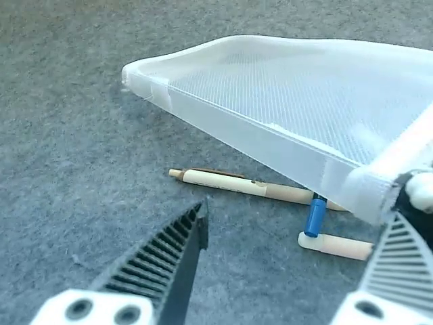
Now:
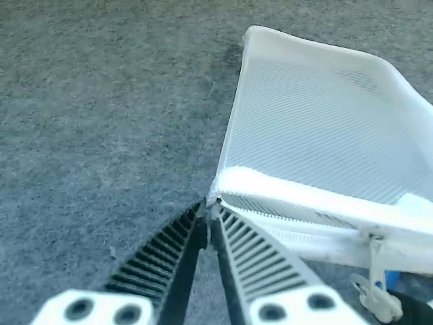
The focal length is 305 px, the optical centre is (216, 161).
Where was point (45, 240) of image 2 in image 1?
[9, 265]
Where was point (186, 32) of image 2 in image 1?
[107, 40]
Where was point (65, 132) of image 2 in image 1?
[6, 160]
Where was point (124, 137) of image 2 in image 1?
[66, 152]
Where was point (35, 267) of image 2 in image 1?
[5, 292]
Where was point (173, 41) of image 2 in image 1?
[96, 51]
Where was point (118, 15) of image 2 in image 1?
[38, 37]
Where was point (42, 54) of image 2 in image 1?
out of view
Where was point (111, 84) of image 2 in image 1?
[43, 104]
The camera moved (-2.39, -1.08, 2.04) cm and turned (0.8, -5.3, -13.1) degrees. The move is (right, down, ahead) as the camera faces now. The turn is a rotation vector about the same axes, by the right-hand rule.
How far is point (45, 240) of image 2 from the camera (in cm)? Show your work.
Match in image 1: (9, 265)
Lens distortion: small
Without the rotation = (9, 265) rotated by (-0.8, 5.3, 13.1) degrees = (30, 220)
Parallax in y = 220 - 240 = -20 px
Pixels from centre = 220 - 161 = 59 px
Depth = (focal length * move down - pixels from centre * move ahead) / parallax = (305 * (-1.08) - 59 * 2.04) / (-20) = (-329.4 - 120.36) / (-20) = -449.76 / (-20) = 22.5 cm
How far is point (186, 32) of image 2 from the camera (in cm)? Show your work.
Match in image 1: (107, 40)
Lens distortion: small
Without the rotation = (107, 40) rotated by (-0.8, 5.3, 13.1) degrees = (167, 30)
Parallax in x = 167 - 186 = -19 px
Pixels from centre = 167 - 216 = -49 px
Depth = (focal length * move right - pixels from centre * move ahead) / parallax = (305 * (-2.39) - (-49) * 2.04) / (-19) = (-728.95 - (-99.96)) / (-19) = -628.99 / (-19) = 33.1 cm
